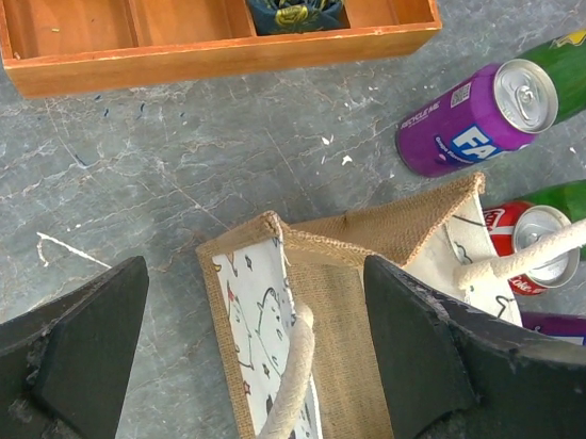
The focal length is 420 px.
### The green bottle at pixel [565, 58] or the purple drink can at pixel [495, 112] — which is the hand nearer to? Answer in JSON.
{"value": "purple drink can"}

### If I wanted my jaws lined up with the red can at pixel [517, 223], how far would I slide sideways (m)? Answer in JSON. Positive means right.
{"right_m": 0.168}

### I need the approach-axis distance from the fingertips to the red can at pixel [517, 223]. (in m) Answer in JSON.
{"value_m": 0.082}

### Tool tip moves 0.08 meters along its heading. Still short of the bag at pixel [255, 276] afterwards? Answer in JSON.
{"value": false}

